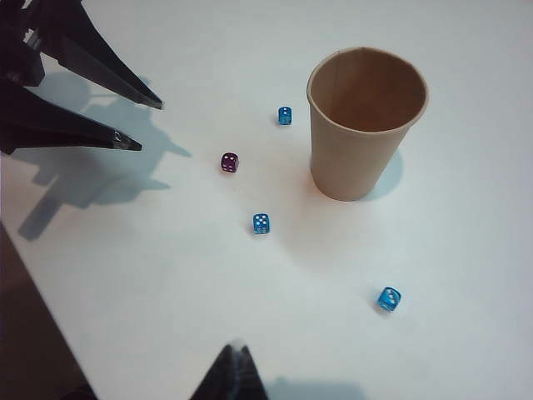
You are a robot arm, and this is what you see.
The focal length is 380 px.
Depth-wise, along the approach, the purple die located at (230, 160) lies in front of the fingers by 218 mm.
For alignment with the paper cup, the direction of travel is right.
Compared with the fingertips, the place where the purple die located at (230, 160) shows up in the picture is higher.
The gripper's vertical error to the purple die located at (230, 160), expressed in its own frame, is 53 mm down.
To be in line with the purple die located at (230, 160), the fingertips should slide 29 mm left.
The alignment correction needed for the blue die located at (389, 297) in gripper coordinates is 84 mm right and 104 mm down.
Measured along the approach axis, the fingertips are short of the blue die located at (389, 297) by 119 mm.
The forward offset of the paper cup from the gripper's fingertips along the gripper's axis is 218 mm.
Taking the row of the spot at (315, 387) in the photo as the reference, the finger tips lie above it.
